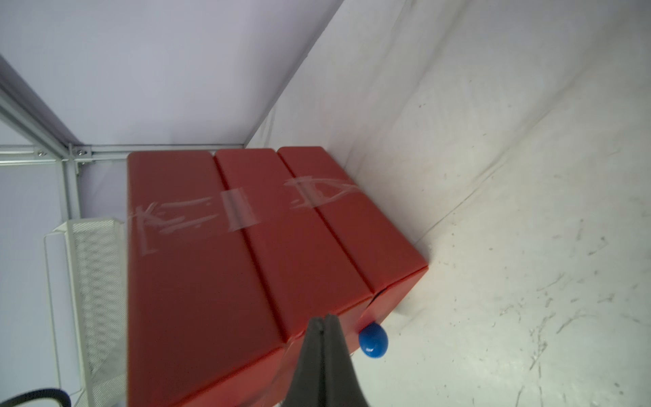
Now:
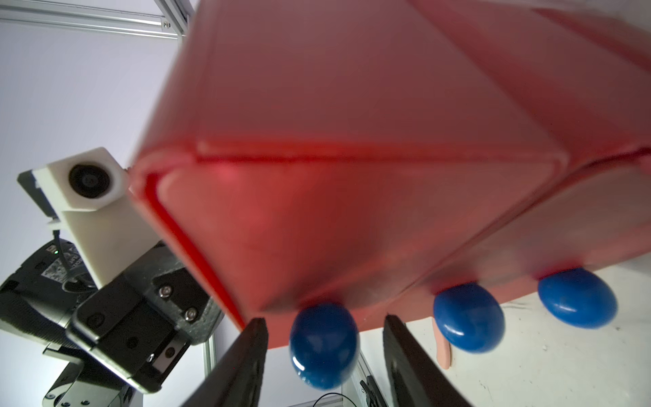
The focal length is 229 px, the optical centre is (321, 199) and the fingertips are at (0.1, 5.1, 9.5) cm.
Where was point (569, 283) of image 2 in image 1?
[366, 334]
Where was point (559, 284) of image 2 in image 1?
[364, 336]
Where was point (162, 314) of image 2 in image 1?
out of view
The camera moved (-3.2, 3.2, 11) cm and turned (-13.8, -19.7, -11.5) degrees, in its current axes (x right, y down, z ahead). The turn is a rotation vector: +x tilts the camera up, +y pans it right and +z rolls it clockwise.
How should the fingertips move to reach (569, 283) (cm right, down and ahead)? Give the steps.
In image 1: (366, 334)
Lens distortion: small
With the camera's turn undone = (366, 334) rotated by (13.8, 19.7, 11.5) degrees = (422, 292)
Parallax in x = 422 - 569 = -147 px
Pixels from centre = 422 - 321 = 101 px
Depth = (focal length * move right - pixels from centre * move ahead) / parallax = (229 * (-3.2) - 101 * 11) / (-147) = (-732.8 - 1111) / (-147) = -1843.8 / (-147) = 12.5 cm
Right of the camera ≈ 13.6 cm
Down from the camera ≈ 4.3 cm
Offset = (right, down, depth) - fingertips = (13.6, 4.3, 12.5) - (0.1, 5.1, 9.5) = (13.5, -0.8, 3.0) cm
Between the fingers? no
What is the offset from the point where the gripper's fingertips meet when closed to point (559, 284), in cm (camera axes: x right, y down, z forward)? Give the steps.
In image 1: (364, 336)
Lens distortion: small
With the camera's turn undone = (364, 336) rotated by (13.8, 19.7, 11.5) degrees = (420, 293)
Parallax in x = 420 - 559 = -139 px
Pixels from centre = 420 - 321 = 99 px
Depth = (focal length * move right - pixels from centre * move ahead) / parallax = (229 * (-3.2) - 99 * 11) / (-139) = (-732.8 - 1089) / (-139) = -1821.8 / (-139) = 13.1 cm
Right of the camera ≈ 13.7 cm
Down from the camera ≈ 4.6 cm
Offset = (right, down, depth) - fingertips = (13.7, 4.6, 13.1) - (0.1, 5.1, 9.5) = (13.6, -0.5, 3.6) cm
Between the fingers? no
